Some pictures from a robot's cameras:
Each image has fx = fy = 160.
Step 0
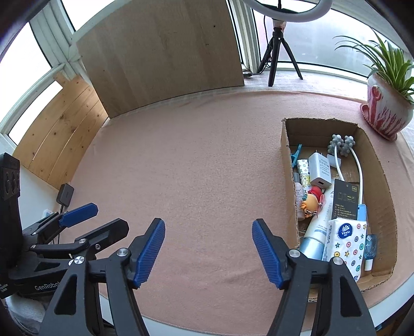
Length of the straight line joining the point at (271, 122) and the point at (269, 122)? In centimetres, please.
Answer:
0.7 cm
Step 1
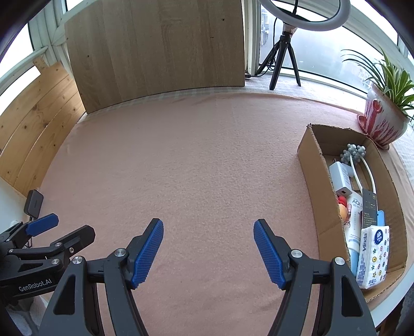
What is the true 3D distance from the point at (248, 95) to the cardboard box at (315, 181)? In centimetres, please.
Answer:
27.5 cm
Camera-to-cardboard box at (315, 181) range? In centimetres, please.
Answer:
18.5 cm
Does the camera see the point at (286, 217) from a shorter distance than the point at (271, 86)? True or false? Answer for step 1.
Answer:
true
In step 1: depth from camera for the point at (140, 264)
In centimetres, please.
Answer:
6.8 cm
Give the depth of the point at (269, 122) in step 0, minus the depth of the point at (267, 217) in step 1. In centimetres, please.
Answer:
11.7 cm
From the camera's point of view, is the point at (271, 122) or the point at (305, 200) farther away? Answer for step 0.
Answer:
the point at (271, 122)
